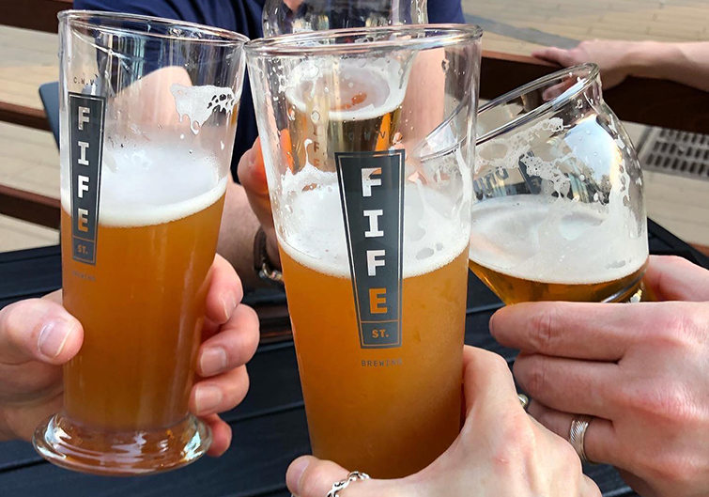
the pint glass at (139, 233) tip-to-tip length: 18 cm
length estimate for the black logo rectangle at (375, 240): 7 cm
the glass rim at (398, 42) length estimate: 8 cm
true length of the silver ring at (579, 435): 2 cm
